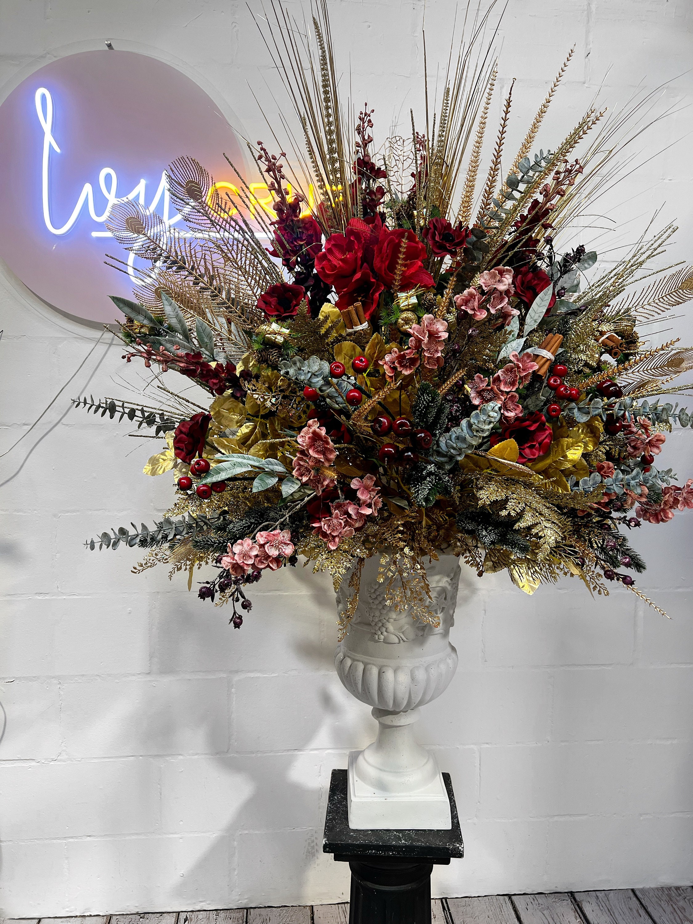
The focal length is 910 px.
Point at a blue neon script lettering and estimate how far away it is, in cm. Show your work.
Location: (86, 188)
Endpoints: (34, 100), (171, 224)
Span in pixels = sqrt((171 - 34)**2 + (224 - 100)**2) = 185 px
Real span ~ 49.5 cm
Depth = focal length * real span / span in pixels = 910 * 49.5 / 185 = 243.5 cm
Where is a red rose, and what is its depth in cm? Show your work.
Location: (528, 436)
Endpoints: (491, 438), (553, 434)
Span in pixels = sqrt((553 - 491)**2 + (438 - 434)**2) = 62 px
Real span ~ 10.8 cm
Depth = focal length * real span / span in pixels = 910 * 10.8 / 62 = 158.5 cm
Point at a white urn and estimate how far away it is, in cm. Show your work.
Location: (395, 699)
Endpoints: (379, 556), (394, 828)
Span in pixels = sqrt((394 - 379)**2 + (828 - 556)**2) = 272 px
Real span ~ 58.9 cm
Depth = focal length * real span / span in pixels = 910 * 58.9 / 272 = 197.1 cm
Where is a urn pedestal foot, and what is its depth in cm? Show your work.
Location: (396, 780)
Endpoints: (381, 709), (407, 829)
Span in pixels = sqrt((407 - 381)**2 + (829 - 709)**2) = 123 px
Real span ~ 27.2 cm
Depth = focal length * real span / span in pixels = 910 * 27.2 / 123 = 201.2 cm
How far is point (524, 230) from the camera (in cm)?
178.3
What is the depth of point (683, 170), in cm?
259.2
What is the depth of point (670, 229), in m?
2.576
